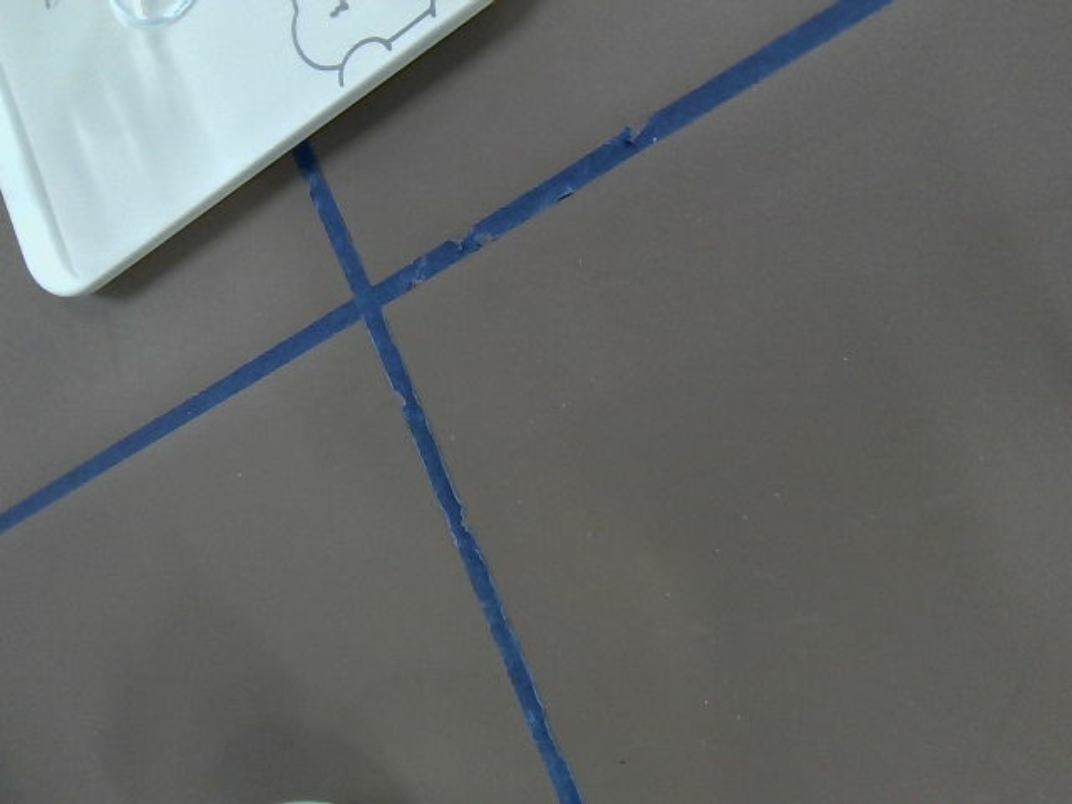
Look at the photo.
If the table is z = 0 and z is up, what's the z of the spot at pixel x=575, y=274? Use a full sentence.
Measured up from the table, the spot at pixel x=575, y=274 is at 0 mm.

